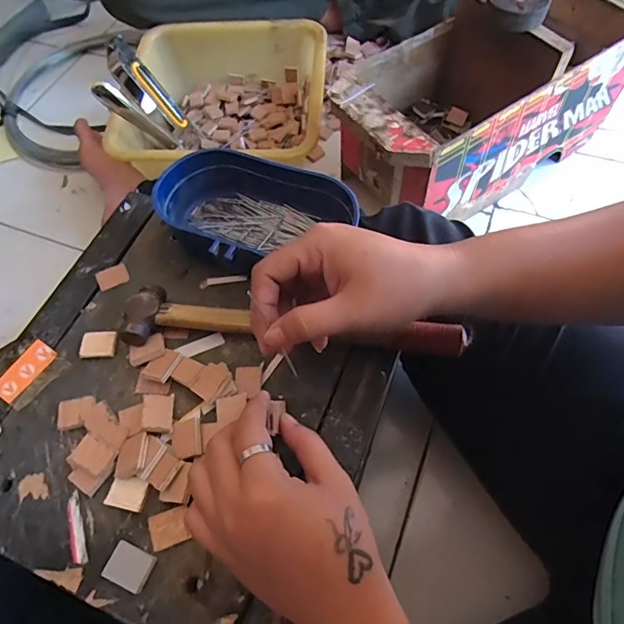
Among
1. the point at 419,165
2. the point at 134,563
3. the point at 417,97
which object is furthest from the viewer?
the point at 417,97

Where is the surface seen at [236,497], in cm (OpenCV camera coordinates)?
(-3.8, 9.3, 23.1)

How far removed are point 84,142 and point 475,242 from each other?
0.59 meters

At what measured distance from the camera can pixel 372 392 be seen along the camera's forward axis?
1.039 ft

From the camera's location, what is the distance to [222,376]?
0.31 m

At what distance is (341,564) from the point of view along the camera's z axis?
0.22 m

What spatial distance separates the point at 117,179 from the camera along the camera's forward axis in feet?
2.07

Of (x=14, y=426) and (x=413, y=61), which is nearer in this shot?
(x=14, y=426)

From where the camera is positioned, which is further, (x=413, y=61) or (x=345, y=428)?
(x=413, y=61)

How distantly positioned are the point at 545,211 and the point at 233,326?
512mm

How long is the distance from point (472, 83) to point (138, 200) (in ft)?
1.51

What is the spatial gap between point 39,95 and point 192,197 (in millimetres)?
647

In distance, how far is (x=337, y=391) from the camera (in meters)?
0.32

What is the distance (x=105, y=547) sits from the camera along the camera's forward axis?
0.28m

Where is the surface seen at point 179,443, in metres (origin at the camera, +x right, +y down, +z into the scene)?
(-0.085, 0.085, 0.298)

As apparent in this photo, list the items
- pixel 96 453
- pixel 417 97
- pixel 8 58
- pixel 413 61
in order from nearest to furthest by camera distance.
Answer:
pixel 96 453 → pixel 413 61 → pixel 417 97 → pixel 8 58

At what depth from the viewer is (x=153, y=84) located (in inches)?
24.69

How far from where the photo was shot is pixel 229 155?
14.42 inches

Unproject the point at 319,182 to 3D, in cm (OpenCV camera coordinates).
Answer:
(0.6, -9.8, 35.0)

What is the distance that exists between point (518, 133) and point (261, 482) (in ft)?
1.62

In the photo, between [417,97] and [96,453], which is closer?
[96,453]

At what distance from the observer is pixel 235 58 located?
70.1cm

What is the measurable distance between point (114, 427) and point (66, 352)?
7.6 centimetres
